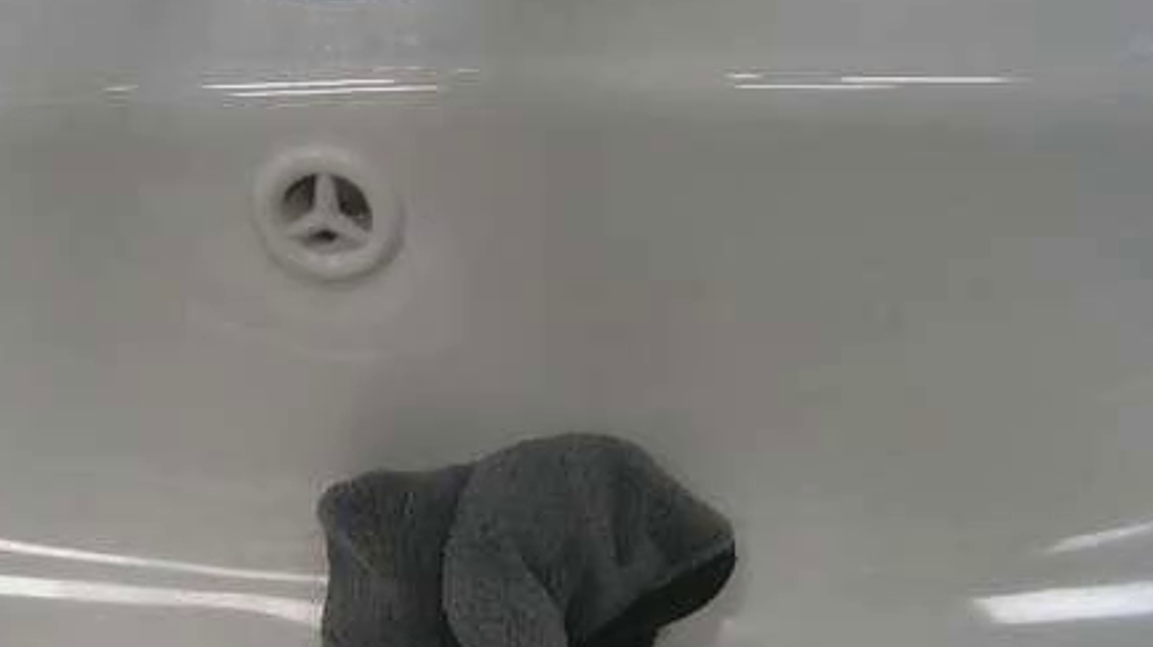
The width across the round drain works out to twenty-eight millimetres.
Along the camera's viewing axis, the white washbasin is one hundred ninety millimetres out.
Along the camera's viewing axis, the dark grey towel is one hundred eighty-six millimetres out.
